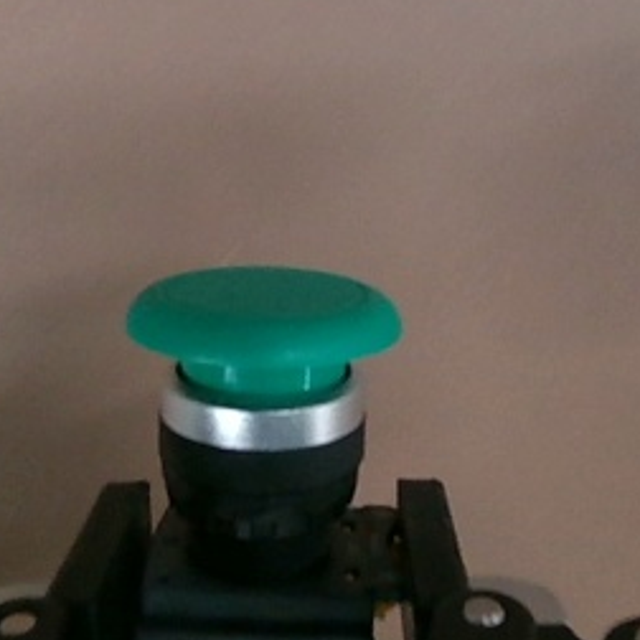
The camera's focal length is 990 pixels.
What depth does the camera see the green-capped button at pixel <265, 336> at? Close to 12.5 cm.
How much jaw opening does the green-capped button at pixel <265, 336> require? 3.5 cm or so.
